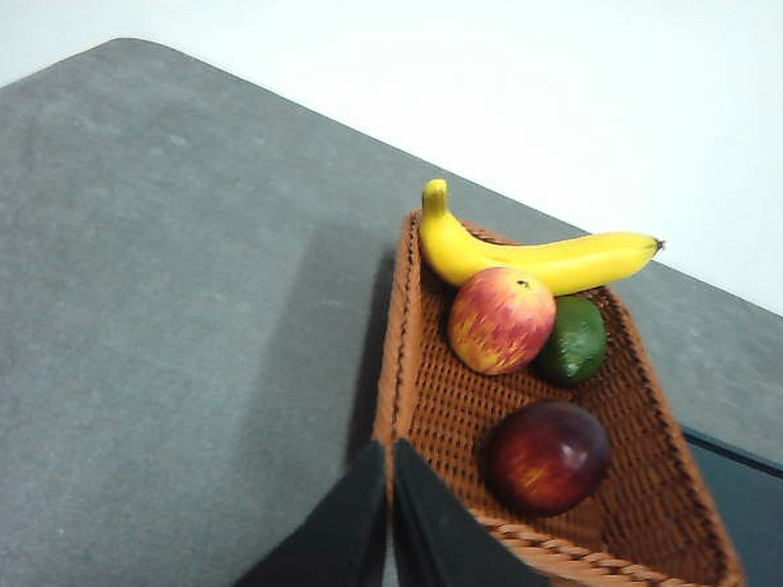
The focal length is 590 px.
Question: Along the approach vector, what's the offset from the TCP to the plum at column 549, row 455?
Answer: 0.159 m.

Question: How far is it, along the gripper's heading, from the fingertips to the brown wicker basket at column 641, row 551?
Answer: 0.159 m.

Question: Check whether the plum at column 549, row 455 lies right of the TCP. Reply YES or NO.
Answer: YES.

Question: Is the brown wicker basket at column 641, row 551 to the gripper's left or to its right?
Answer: Right.

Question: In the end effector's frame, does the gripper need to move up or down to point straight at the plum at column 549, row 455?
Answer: Down.

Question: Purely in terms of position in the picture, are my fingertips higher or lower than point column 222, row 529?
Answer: Higher.

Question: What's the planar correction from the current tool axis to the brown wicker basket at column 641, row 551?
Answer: 0.138 m right; 0.168 m down.

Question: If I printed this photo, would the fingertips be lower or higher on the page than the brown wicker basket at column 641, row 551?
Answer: Higher.

